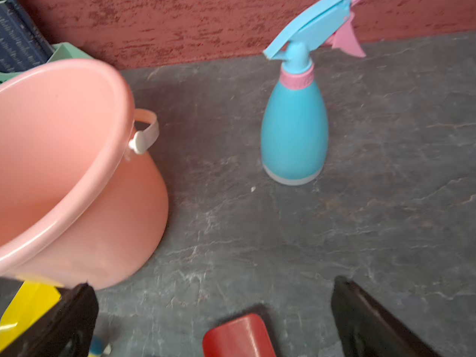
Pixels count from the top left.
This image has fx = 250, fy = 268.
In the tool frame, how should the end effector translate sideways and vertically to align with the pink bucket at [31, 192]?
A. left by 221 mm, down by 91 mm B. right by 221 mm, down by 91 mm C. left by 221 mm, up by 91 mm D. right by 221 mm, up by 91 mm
A
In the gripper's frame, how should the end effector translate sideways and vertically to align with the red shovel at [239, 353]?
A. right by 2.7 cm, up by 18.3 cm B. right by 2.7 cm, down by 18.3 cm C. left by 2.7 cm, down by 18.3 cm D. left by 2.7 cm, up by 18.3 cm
B
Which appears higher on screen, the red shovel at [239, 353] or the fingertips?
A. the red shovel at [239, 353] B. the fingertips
B
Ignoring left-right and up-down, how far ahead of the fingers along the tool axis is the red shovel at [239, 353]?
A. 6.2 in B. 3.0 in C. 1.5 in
B
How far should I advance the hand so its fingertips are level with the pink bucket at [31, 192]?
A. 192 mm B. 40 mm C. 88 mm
A
